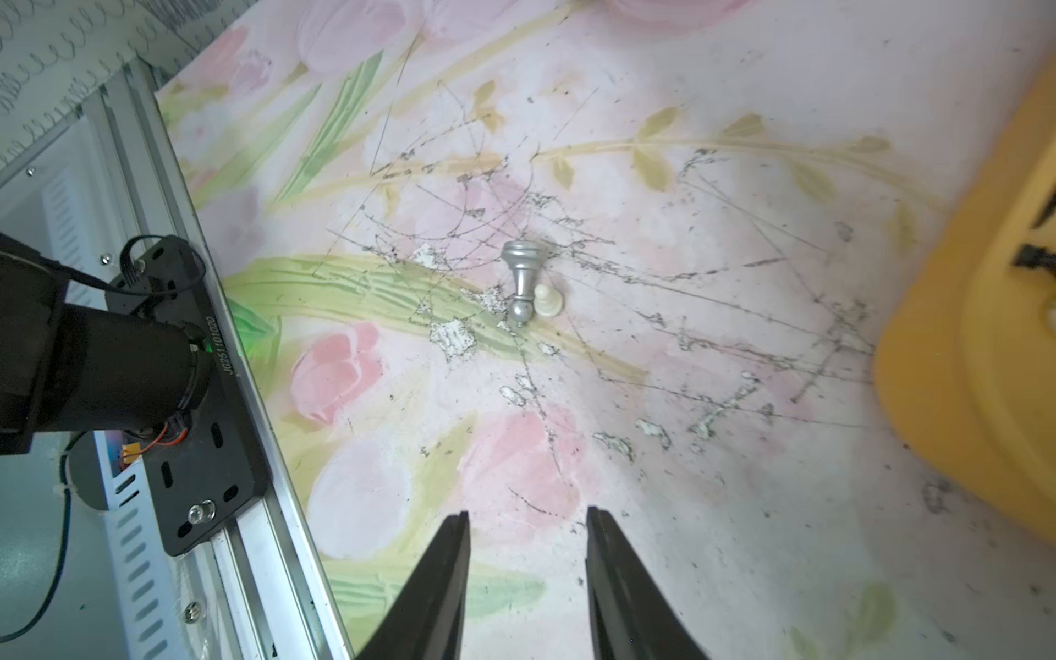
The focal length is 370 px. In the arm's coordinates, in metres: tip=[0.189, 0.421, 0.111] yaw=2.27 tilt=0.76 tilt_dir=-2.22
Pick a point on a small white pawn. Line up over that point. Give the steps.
Small white pawn: pixel (548, 296)
Going straight down, the gripper lands at: (562, 485)
Gap right in the image ≈ -0.005 m
Gap up in the image ≈ 0.089 m
Image right, in the arm's axes = (cos(yaw), sin(yaw)) = (cos(2.27), sin(2.27)) = (-0.644, 0.765)
Image up, in the arm's axes = (-sin(yaw), cos(yaw)) = (-0.765, -0.644)
Move = gap right * image right + gap up * image up = -0.005 * (-0.644, 0.765) + 0.089 * (-0.765, -0.644) = (-0.065, -0.061) m
Goal = tip + move = (0.189, 0.421) + (-0.065, -0.061) = (0.124, 0.360) m
Distance to move = sqrt((-0.065)^2 + (-0.061)^2) = 0.089 m
Already lined up (within 0.02 m)? 0.089 >= 0.02, so no
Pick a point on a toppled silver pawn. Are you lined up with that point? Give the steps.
Toppled silver pawn: pixel (522, 253)
Going straight down, the gripper lands at: (562, 485)
Gap right in the image ≈ -0.015 m
Gap up in the image ≈ 0.107 m
Image right, in the arm's axes = (cos(yaw), sin(yaw)) = (cos(2.27), sin(2.27)) = (-0.644, 0.765)
Image up, in the arm's axes = (-sin(yaw), cos(yaw)) = (-0.765, -0.644)
Move = gap right * image right + gap up * image up = -0.015 * (-0.644, 0.765) + 0.107 * (-0.765, -0.644) = (-0.072, -0.080) m
Goal = tip + move = (0.189, 0.421) + (-0.072, -0.080) = (0.117, 0.341) m
Distance to move = sqrt((-0.072)^2 + (-0.080)^2) = 0.108 m
Lined up (within 0.02 m)? 0.108 >= 0.02, so no
